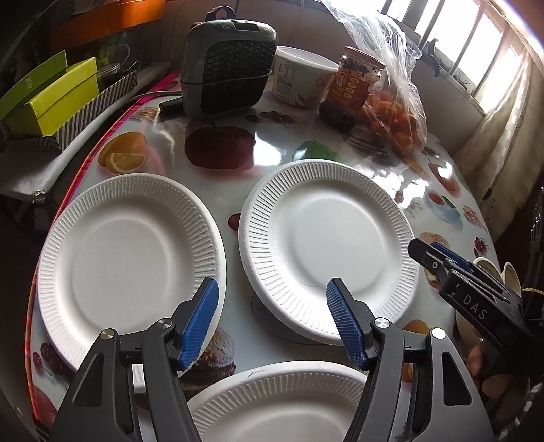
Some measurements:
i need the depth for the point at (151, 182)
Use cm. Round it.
About 15 cm
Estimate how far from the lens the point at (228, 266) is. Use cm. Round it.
About 15 cm
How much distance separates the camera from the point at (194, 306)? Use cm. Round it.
About 9 cm
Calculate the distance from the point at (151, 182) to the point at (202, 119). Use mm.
About 132 mm
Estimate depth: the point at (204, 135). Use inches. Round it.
About 9 in
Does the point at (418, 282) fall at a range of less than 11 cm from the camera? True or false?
False
